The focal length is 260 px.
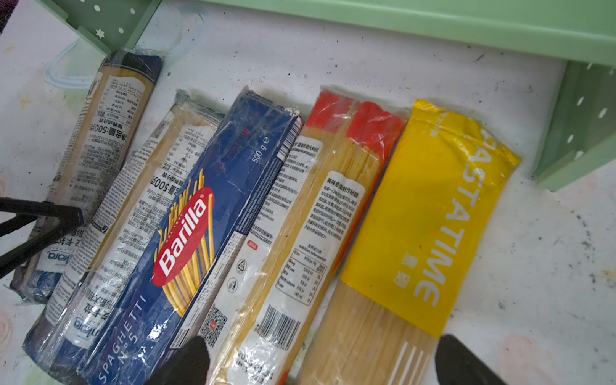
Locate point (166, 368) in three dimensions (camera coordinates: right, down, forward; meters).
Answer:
(-0.041, 0.047, 0.074)

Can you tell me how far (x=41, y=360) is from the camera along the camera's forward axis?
9.09 inches

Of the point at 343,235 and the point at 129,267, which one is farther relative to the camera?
the point at 129,267

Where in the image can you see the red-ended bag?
[320, 219]

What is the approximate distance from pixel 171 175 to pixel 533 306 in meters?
0.312

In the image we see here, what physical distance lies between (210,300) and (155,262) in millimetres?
54

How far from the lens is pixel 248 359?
0.179 metres

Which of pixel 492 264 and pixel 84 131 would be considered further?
pixel 84 131

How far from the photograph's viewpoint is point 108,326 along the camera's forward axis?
0.222 metres

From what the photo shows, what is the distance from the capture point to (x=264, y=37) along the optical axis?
31.0 centimetres

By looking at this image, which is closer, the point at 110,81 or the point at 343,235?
the point at 343,235

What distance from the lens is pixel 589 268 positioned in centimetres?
16.4

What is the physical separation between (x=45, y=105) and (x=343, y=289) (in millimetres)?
487

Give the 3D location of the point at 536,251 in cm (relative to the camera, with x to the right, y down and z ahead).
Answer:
(16.6, 4.0, 17.5)

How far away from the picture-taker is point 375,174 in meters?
0.201

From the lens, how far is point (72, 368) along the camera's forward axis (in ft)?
0.744

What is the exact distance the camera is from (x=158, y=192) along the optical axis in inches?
9.85

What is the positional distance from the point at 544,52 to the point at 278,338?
0.202 m
